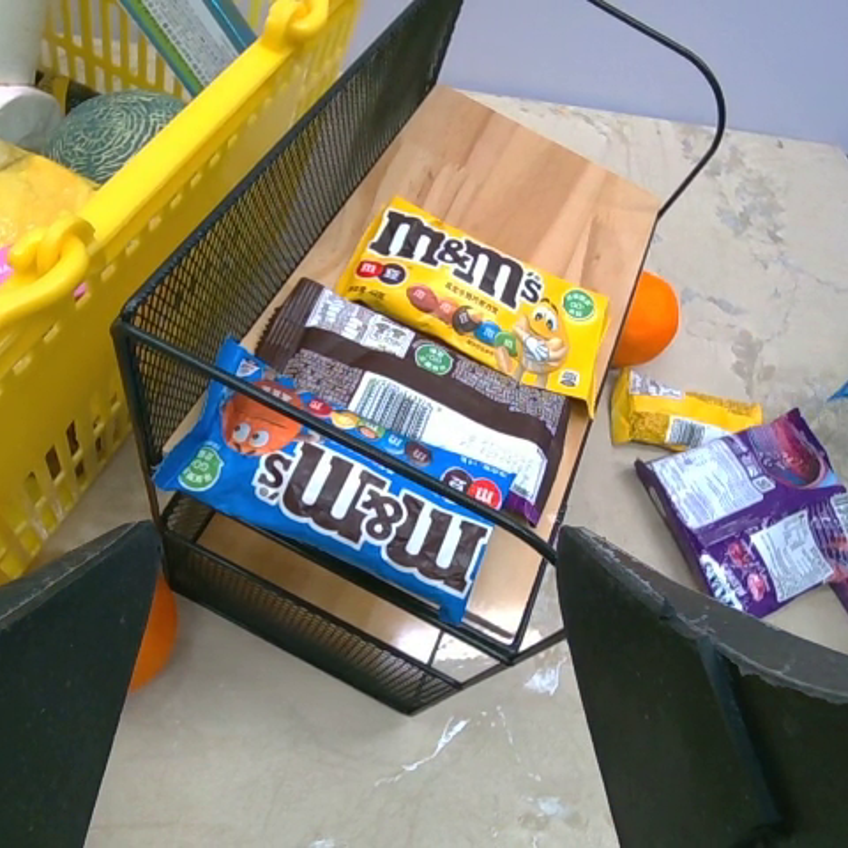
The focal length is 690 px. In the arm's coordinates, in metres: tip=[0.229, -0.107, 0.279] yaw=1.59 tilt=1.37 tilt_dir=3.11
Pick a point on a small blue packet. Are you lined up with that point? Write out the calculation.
Small blue packet: at (246, 460)
Where the gripper would land if lowered vertically: (258, 714)
Offset right in the image ≈ -0.024 m
Offset up in the image ≈ 0.058 m
Image right, in the arm's axes = (cos(yaw), sin(yaw)) = (cos(1.59), sin(1.59)) = (-0.019, 1.000)
Image up, in the arm's axes = (-sin(yaw), cos(yaw)) = (-1.000, -0.019)
Move = offset right × image right + offset up × image up = -0.024 × (-0.019, 1.000) + 0.058 × (-1.000, -0.019) = (-0.058, -0.025) m
New position = tip + move = (0.229, -0.107) + (-0.058, -0.025) = (0.171, -0.132) m
Distance to move = √((-0.058)² + (-0.025)²) = 0.063 m
Lined up (within 0.02 m)? 0.063 ≥ 0.02, so no
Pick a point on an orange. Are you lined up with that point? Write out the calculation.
Orange: at (651, 327)
Where the gripper would land if lowered vertically: (258, 714)
Offset right in the image ≈ 0.255 m
Offset up in the image ≈ 0.263 m
Image right, in the arm's axes = (cos(yaw), sin(yaw)) = (cos(1.59), sin(1.59)) = (-0.019, 1.000)
Image up, in the arm's axes = (-sin(yaw), cos(yaw)) = (-1.000, -0.019)
Move = offset right × image right + offset up × image up = 0.255 × (-0.019, 1.000) + 0.263 × (-1.000, -0.019) = (-0.268, 0.250) m
New position = tip + move = (0.229, -0.107) + (-0.268, 0.250) = (-0.039, 0.143) m
Distance to move = √((-0.268)² + 0.250²) = 0.367 m
Lined up (within 0.02 m)? 0.367 ≥ 0.02, so no
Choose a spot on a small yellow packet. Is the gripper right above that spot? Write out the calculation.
Small yellow packet: at (651, 414)
Where the gripper would land if lowered vertically: (258, 714)
Offset right in the image ≈ 0.271 m
Offset up in the image ≈ 0.216 m
Image right, in the arm's axes = (cos(yaw), sin(yaw)) = (cos(1.59), sin(1.59)) = (-0.019, 1.000)
Image up, in the arm's axes = (-sin(yaw), cos(yaw)) = (-1.000, -0.019)
Move = offset right × image right + offset up × image up = 0.271 × (-0.019, 1.000) + 0.216 × (-1.000, -0.019) = (-0.221, 0.267) m
New position = tip + move = (0.229, -0.107) + (-0.221, 0.267) = (0.008, 0.160) m
Distance to move = √((-0.221)² + 0.267²) = 0.347 m
Lined up (within 0.02 m)? 0.347 ≥ 0.02, so no
